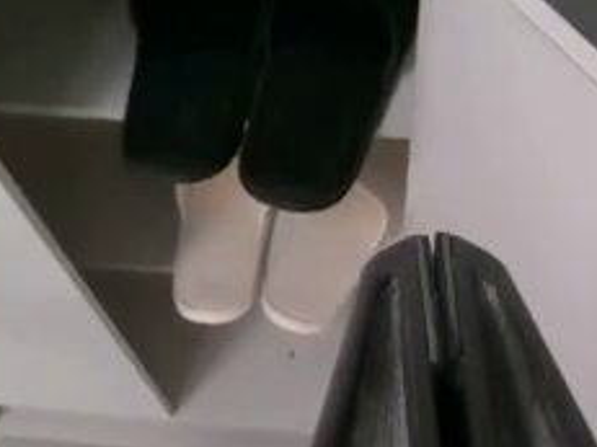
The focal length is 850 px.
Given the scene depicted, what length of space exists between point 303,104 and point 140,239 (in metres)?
0.304

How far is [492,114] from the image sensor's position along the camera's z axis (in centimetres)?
38.0

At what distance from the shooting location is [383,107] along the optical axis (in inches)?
22.79

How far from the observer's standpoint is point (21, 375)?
91.5cm

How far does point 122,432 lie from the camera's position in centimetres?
111.2

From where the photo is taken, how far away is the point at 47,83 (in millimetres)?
607

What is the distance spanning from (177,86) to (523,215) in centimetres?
27.9

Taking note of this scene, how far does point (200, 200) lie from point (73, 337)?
0.562ft

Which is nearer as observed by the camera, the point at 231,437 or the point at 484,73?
the point at 484,73

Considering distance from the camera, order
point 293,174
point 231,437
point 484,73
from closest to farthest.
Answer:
point 484,73 → point 293,174 → point 231,437

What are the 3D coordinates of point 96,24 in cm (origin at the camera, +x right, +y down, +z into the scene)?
(-14.1, -14.0, 63.3)

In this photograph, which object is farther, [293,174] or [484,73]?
[293,174]

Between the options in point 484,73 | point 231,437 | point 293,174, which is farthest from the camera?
point 231,437

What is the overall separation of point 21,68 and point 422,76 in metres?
0.317

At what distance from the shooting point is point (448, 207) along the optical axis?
0.474 metres

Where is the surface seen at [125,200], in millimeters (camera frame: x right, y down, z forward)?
(-164, -21, 836)

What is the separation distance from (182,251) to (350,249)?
0.509ft

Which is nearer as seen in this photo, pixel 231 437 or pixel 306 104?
pixel 306 104

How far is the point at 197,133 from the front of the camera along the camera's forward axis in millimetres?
570

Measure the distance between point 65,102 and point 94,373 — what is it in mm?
368

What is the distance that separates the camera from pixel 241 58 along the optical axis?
1.940 ft

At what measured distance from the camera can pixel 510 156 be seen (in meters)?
0.384

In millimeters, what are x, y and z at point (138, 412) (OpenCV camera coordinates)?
(-183, 219, 982)
